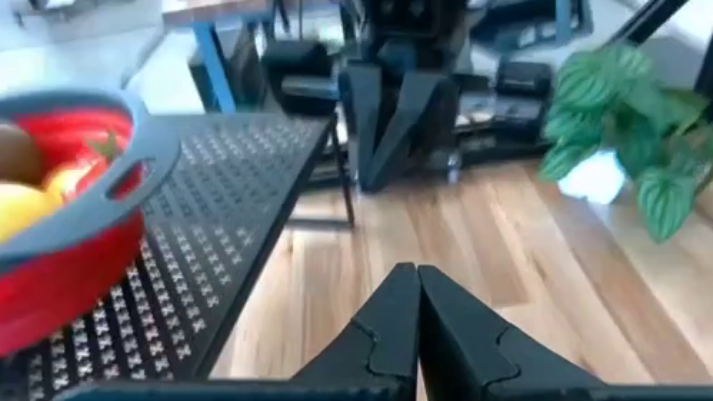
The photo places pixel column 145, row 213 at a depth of 334 mm.
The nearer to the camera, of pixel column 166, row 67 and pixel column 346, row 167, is pixel column 346, row 167.
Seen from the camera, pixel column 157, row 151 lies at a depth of 237 mm.
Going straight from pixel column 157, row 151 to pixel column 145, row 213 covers 115 mm.
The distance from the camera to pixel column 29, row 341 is 238 mm.
